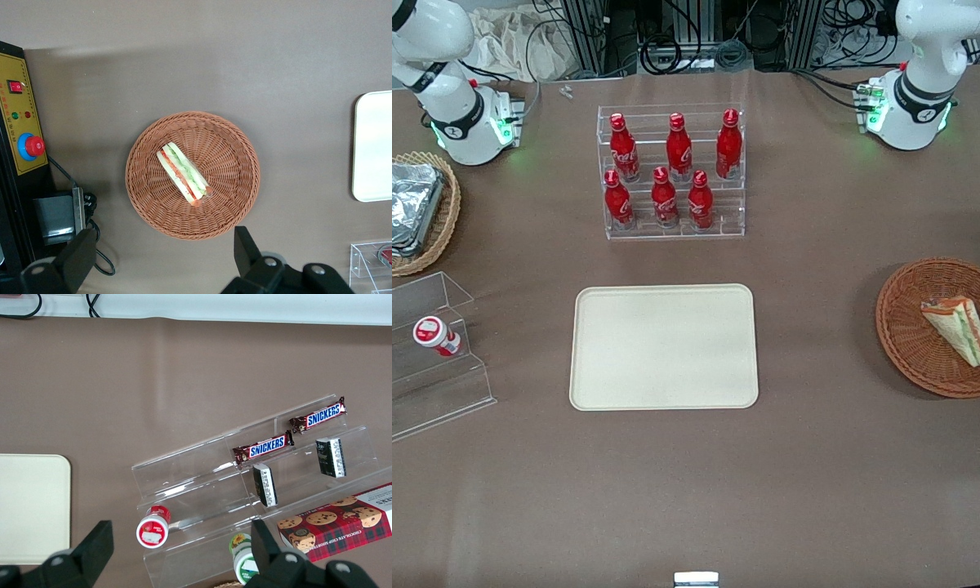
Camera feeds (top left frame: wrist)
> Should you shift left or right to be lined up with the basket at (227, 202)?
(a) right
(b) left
a
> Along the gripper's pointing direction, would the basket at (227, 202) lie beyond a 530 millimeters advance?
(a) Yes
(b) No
b
